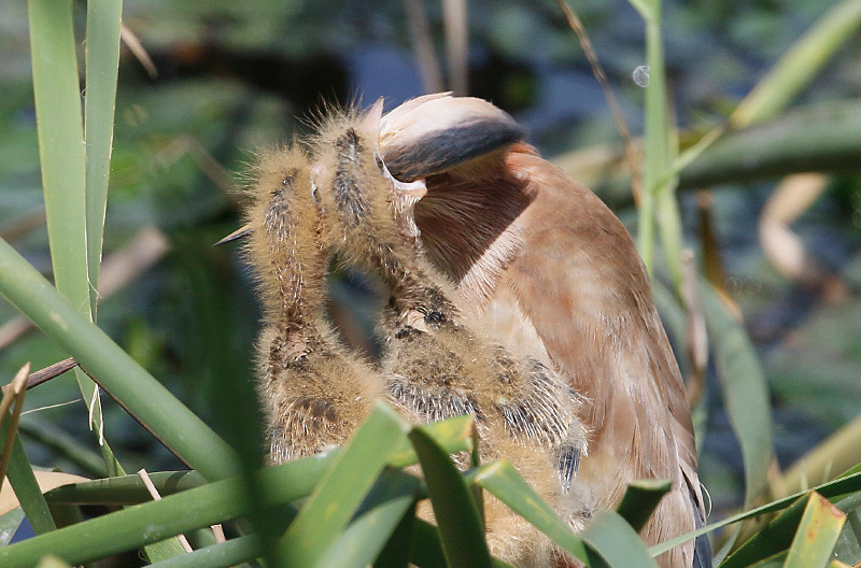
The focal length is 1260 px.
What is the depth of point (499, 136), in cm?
48.4
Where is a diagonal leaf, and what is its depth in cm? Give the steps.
Pixel: (742, 391)
Edges: (707, 283), (763, 487)
Apparent size = sqrt((763 - 707)**2 + (487 - 283)**2) = 212 px
Real size ~ 8.9 cm
Depth = focal length * real size / apparent size = 1260 * 8.9 / 212 = 52.9 cm
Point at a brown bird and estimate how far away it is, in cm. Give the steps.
Pixel: (295, 316)
Edges: (271, 151), (321, 450)
Apparent size = sqrt((321 - 271)**2 + (450 - 151)**2) = 303 px
Real size ~ 10.5 cm
Depth = focal length * real size / apparent size = 1260 * 10.5 / 303 = 43.7 cm
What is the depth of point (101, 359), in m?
0.338
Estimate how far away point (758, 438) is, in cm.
51.0
